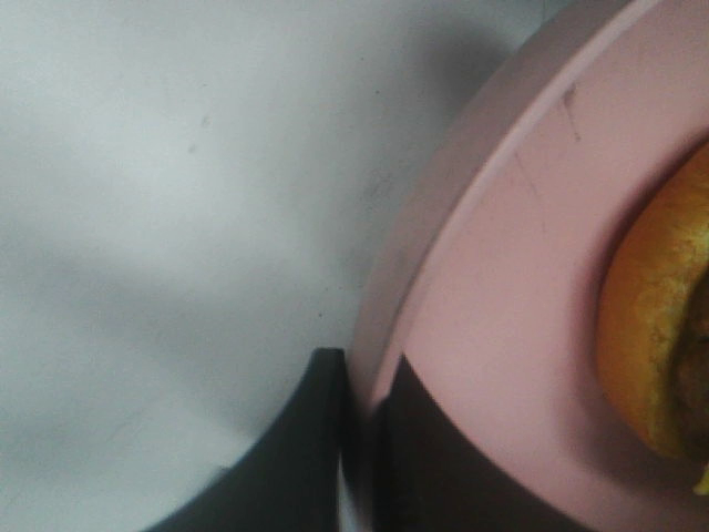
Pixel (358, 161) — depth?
About 22.0 cm
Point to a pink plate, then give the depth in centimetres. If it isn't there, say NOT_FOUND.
(500, 298), 12.7 cm
